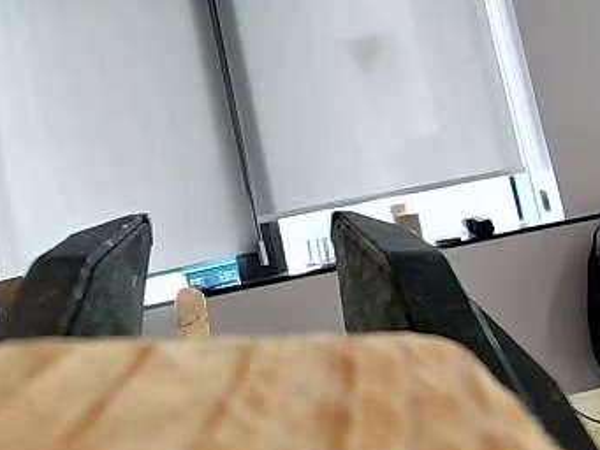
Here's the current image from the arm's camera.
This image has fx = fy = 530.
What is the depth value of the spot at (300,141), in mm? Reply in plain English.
The z-distance from the camera to the spot at (300,141) is 1978 millimeters.
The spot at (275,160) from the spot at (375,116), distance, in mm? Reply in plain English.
The vector from the spot at (275,160) to the spot at (375,116) has a length of 414 millimeters.
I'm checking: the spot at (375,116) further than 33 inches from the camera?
yep
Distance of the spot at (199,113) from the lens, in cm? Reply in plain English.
The spot at (199,113) lies at roughly 189.8 centimeters from the camera.
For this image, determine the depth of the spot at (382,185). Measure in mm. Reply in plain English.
Measured from the camera, the spot at (382,185) is 2051 millimeters away.
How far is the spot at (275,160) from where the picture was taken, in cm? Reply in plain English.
Measured from the camera, the spot at (275,160) is 196.0 centimeters away.
